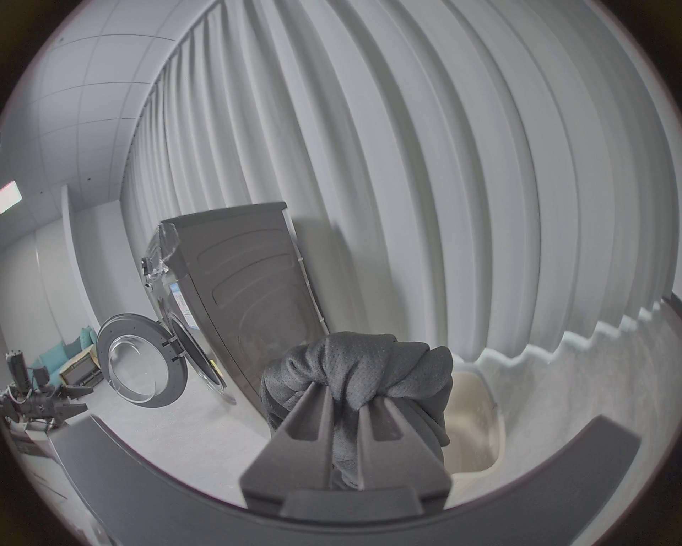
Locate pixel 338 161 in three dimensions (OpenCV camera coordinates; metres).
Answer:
(-0.012, -0.399, 0.604)

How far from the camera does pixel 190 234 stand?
32.5 cm

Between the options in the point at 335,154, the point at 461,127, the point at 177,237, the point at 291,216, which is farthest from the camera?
the point at 291,216

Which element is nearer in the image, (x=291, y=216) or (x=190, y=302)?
(x=190, y=302)

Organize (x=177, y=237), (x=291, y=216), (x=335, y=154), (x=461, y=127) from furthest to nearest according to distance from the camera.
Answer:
(x=291, y=216), (x=335, y=154), (x=461, y=127), (x=177, y=237)

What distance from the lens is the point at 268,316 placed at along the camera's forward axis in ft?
1.613

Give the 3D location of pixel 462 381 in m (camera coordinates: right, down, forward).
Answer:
(0.291, 0.264, 0.357)

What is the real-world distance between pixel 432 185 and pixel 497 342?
2.288ft

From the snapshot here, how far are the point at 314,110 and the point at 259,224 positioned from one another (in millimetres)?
476

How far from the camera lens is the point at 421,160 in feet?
1.758

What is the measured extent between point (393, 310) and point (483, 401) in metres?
0.517

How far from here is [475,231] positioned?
50.8 cm

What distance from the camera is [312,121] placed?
564 millimetres

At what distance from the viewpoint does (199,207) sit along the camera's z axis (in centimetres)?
100.5

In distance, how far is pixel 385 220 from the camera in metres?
0.678

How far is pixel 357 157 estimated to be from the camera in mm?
622

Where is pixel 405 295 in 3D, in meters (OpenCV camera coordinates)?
(0.260, 0.094, 0.735)

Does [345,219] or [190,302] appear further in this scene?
[345,219]

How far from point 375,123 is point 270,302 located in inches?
26.37

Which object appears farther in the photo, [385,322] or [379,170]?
[385,322]

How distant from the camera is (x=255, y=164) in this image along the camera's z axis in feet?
2.421

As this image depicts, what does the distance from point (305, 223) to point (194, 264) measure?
48.2cm

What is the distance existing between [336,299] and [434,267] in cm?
43.8
